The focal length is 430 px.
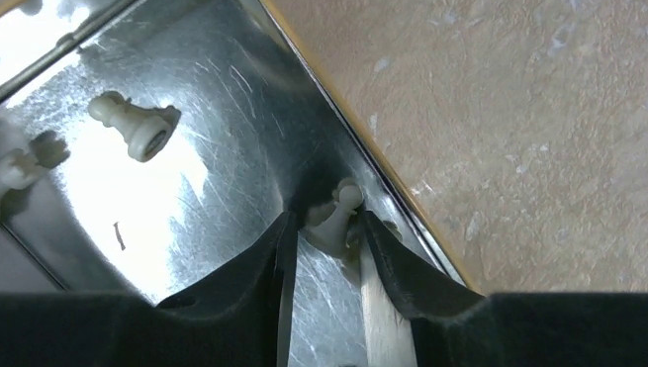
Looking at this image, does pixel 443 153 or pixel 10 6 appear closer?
pixel 10 6

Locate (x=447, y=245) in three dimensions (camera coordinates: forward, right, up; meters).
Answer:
(0.163, 0.047, -0.024)

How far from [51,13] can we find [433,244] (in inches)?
5.58

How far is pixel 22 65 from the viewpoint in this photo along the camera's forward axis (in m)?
0.127

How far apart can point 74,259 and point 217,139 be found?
2.61 inches

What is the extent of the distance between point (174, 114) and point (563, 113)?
13.5cm

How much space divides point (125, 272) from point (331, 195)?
7.8 cm

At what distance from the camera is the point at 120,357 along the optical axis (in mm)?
34

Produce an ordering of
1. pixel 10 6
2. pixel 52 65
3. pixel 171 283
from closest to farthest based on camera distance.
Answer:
1. pixel 10 6
2. pixel 52 65
3. pixel 171 283

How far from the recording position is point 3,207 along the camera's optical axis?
0.467 feet

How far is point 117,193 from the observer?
0.146 m

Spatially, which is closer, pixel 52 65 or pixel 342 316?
pixel 52 65

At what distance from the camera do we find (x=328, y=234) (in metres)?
0.150

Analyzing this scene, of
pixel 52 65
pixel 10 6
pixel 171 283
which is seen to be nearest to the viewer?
pixel 10 6

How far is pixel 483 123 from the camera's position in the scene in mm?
151

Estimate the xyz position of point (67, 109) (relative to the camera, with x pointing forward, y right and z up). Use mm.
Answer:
(136, -81, 24)

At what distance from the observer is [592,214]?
0.164 m

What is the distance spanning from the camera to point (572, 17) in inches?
5.62

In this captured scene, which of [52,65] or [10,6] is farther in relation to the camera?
[52,65]

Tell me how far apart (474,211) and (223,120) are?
3.80 inches

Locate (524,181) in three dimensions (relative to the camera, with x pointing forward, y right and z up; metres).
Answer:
(0.158, 0.075, 0.001)

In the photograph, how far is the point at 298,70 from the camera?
138 millimetres

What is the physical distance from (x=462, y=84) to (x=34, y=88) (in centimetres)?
13.8
